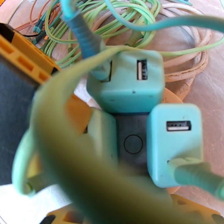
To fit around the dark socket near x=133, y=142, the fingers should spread 1.3 centimeters.
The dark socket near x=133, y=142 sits 10.7 centimeters from the camera.
